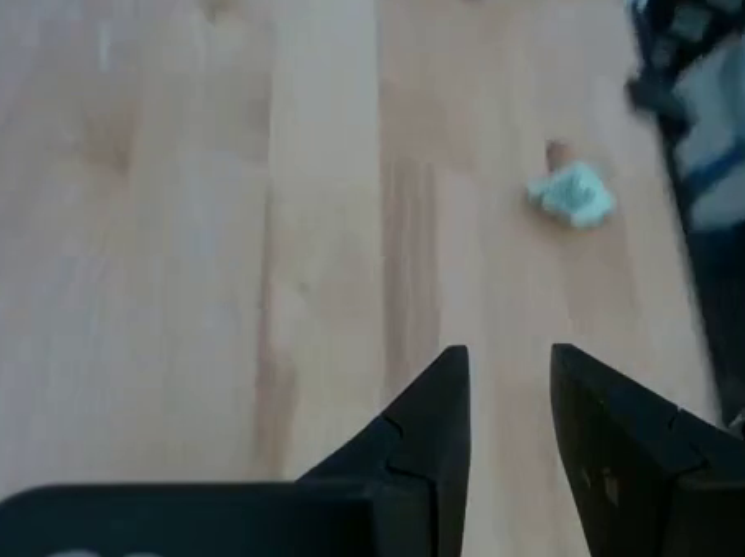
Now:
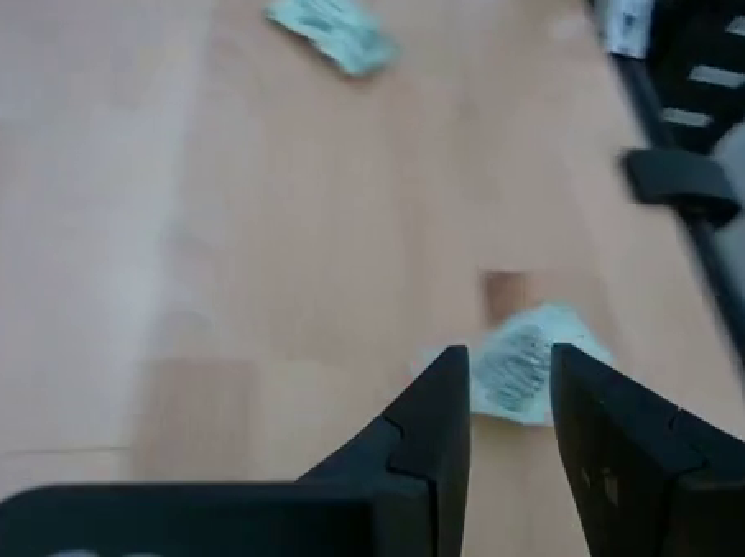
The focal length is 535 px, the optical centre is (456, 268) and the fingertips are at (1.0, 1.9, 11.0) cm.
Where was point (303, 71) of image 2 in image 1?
out of view
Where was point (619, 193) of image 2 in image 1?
[622, 107]
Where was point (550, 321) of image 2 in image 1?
[583, 172]
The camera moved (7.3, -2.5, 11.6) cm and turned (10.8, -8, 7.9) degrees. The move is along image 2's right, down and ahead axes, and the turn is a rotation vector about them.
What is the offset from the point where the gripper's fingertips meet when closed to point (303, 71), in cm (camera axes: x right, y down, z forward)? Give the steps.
In image 1: out of view, so can't triangulate
Depth by eye ≈ 19.9 cm
Right of the camera = (x - centre x) · depth / focal length = (303 - 456) · 19.9 / 535 = -5.7 cm
Down from the camera = (y - centre y) · depth / focal length = (71 - 268) · 19.9 / 535 = -7.3 cm
Offset = (right, down, depth) - fingertips = (-5.7, -7.3, 19.9) - (1.0, 1.9, 11.0) = (-6.7, -9.2, 8.9) cm
If I closed now, would that point be between the fingertips? no
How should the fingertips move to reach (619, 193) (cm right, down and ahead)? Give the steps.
In image 1: (622, 107)
Lens distortion: small
Corrected for the turn = (622, 107) rotated by (-10.8, 8, -7.9) degrees = (681, 180)
Shift in x = 681 - 619 = 62 px
Pixels from centre = 681 - 456 = 225 px
Depth = (focal length · move right - pixels from centre · move ahead) / shift = (535 · 7.3 - 225 · 11.6) / 62 = (3905.5 - 2610) / 62 = 1295.5 / 62 = 20.9 cm
Right of the camera = (x - centre x) · depth / focal length = (619 - 456) · 20.9 / 535 = 6.4 cm
Down from the camera = (y - centre y) · depth / focal length = (193 - 268) · 20.9 / 535 = -2.9 cm
Offset = (right, down, depth) - fingertips = (6.4, -2.9, 20.9) - (1.0, 1.9, 11.0) = (5.4, -4.8, 9.9) cm
If I closed now, would that point be between the fingertips? no
